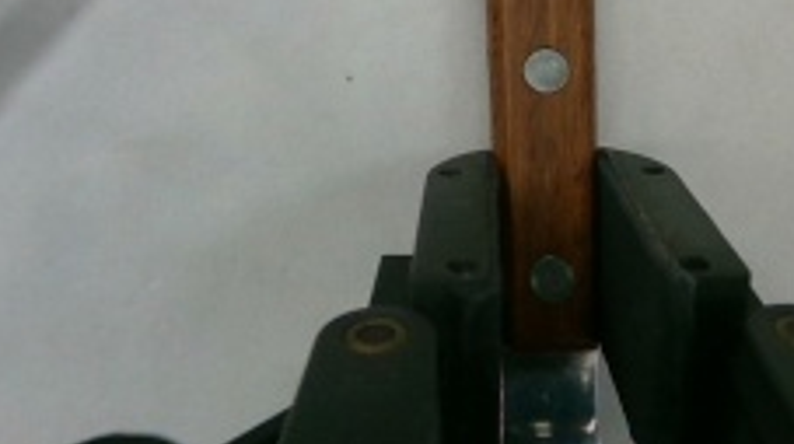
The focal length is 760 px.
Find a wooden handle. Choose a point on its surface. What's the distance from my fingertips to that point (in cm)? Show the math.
Where the fingertips would meet: pixel (547, 212), depth ≈ 11.4 cm
Wooden handle: pixel (526, 117), depth ≈ 8.9 cm
Forward = object depth − fingertip depth = 8.9 − 11.4 = -2.5 cm
Right of the fingertips ≈ -0.5 cm
Down from the fingertips ≈ -1.3 cm
Distance = √(forward² + right² + down²) = √((-2.5)² + (-0.5)² + (-1.3)²) = 2.9 cm
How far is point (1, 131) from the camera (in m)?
0.11
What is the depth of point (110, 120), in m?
0.11
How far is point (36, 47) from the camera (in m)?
0.11
